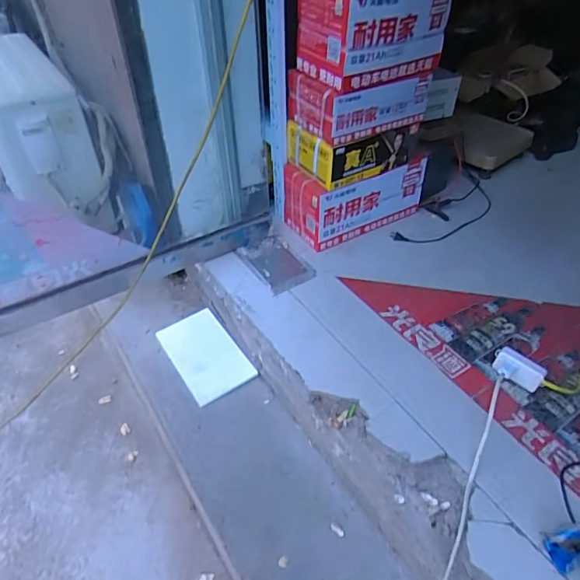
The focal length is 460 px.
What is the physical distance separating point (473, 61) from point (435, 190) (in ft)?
1.846

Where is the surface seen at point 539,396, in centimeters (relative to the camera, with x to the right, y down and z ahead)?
(52.3, 22.4, 97.2)

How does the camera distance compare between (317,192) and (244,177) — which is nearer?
(317,192)

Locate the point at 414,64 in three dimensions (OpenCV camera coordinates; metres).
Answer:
(0.301, -0.548, 1.123)

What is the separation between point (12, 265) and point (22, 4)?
154.6 cm

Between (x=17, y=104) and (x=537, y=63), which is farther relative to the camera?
(x=537, y=63)

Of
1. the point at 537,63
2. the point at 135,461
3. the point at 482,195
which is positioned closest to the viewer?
the point at 135,461

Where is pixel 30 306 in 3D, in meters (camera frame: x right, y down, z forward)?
(-0.629, 0.041, 1.123)

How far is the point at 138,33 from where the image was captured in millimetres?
1071

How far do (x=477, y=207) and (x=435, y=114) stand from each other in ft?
1.099

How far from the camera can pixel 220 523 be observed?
3.206ft

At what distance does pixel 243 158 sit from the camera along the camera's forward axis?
1.404 metres

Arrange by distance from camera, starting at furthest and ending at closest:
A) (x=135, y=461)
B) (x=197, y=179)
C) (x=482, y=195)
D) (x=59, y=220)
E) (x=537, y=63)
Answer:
(x=537, y=63) → (x=482, y=195) → (x=197, y=179) → (x=135, y=461) → (x=59, y=220)

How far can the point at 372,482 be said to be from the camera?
36.55 inches

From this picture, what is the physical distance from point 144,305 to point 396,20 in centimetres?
105.2

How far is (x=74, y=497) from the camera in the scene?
44.58 inches

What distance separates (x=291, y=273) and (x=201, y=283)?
28.5cm

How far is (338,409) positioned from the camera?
3.323 ft

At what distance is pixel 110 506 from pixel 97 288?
1.753ft

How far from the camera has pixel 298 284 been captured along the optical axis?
1.253 metres

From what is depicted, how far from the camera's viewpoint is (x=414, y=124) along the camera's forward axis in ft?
4.039

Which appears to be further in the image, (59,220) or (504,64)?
(504,64)

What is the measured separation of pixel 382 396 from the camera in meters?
0.987
